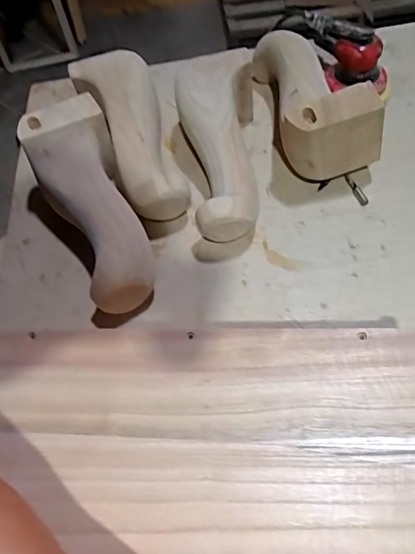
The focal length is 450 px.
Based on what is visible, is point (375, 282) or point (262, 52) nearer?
point (375, 282)

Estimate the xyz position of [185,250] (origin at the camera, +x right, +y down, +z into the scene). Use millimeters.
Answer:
(-31, -37, 638)

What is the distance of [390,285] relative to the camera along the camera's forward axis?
567 millimetres

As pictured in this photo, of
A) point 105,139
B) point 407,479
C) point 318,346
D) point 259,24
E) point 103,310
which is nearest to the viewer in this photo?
point 407,479

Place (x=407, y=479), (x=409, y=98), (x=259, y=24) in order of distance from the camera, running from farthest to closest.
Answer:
(x=259, y=24)
(x=409, y=98)
(x=407, y=479)

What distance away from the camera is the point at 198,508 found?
35.8 cm

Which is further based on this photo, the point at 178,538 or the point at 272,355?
the point at 272,355

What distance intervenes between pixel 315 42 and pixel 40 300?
0.641 meters

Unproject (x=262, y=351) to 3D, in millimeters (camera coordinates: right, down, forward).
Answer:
(51, 69, 419)

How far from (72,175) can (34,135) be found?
3.32 inches

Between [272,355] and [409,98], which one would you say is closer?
[272,355]

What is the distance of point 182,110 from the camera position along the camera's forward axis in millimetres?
666

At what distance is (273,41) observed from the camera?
2.511ft

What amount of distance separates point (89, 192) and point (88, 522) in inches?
15.29

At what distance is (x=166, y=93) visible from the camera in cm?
73.7

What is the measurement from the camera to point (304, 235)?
0.626m

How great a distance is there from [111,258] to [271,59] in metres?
0.466

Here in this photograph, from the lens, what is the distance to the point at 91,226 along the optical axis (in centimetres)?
57.9

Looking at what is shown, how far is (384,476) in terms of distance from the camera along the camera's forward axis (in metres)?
0.351

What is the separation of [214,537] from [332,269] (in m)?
0.355

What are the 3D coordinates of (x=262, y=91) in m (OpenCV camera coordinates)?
(0.102, -0.343, 0.834)

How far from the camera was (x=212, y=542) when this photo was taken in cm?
34.4

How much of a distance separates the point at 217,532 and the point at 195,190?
0.474 m
